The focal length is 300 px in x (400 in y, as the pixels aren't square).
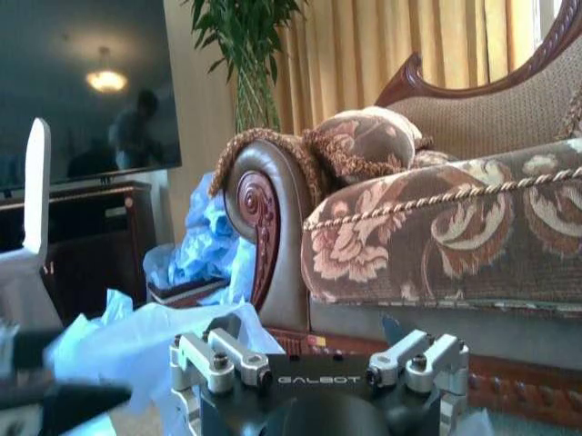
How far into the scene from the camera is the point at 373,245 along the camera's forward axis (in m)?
0.647

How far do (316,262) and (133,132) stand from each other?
179.3cm

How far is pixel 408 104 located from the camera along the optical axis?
146.2 centimetres

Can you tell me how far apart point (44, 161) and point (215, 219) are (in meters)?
0.805

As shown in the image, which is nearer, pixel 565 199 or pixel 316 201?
pixel 565 199

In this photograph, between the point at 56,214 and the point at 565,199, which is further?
the point at 56,214

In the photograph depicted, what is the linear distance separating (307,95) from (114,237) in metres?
1.634

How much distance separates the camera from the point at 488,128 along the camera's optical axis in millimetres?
1236

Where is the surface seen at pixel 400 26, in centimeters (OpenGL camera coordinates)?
(71.2, 99.2, -197.5)

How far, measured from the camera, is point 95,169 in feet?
6.238

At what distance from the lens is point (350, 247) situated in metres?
0.675

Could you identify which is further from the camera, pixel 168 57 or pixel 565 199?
pixel 168 57

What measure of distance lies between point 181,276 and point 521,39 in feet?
6.862

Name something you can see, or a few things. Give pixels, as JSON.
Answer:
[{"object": "bag", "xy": [135, 345]}]

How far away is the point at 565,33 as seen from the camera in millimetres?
1180

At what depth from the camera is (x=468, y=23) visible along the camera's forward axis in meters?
1.830

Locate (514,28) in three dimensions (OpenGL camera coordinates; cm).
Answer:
(127.3, 85.0, -170.4)

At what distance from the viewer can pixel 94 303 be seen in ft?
5.899
